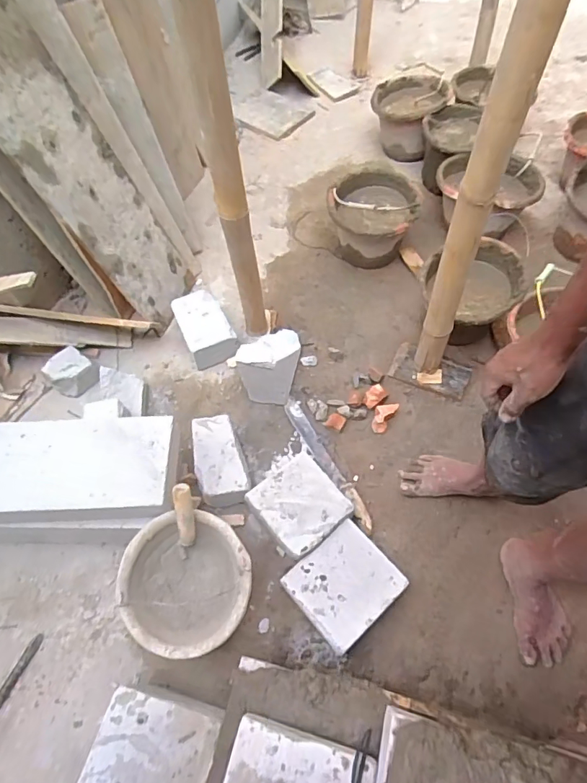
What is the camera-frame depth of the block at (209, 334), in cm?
139.2
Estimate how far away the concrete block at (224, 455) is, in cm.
116.0
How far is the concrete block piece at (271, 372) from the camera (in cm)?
127.6
